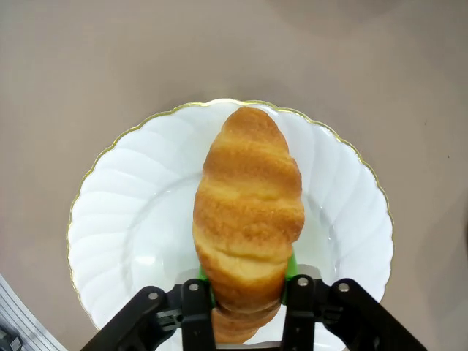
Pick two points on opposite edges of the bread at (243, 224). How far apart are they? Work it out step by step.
Actual span ~ 4.7 cm
Endpoints: (193, 221), (301, 229)
Apparent span = sqrt((301 - 193)**2 + (229 - 221)**2) = 108 px
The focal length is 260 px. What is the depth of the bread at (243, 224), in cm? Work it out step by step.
Depth = focal length * actual span / apparent span = 260 * 4.7 / 108 = 11.3 cm
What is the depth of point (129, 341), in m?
0.076
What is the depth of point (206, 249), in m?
0.107
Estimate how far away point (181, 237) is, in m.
0.159
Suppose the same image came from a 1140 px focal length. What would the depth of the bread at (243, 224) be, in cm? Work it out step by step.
Depth = focal length * actual span / apparent span = 1140 * 4.7 / 108 = 49.6 cm
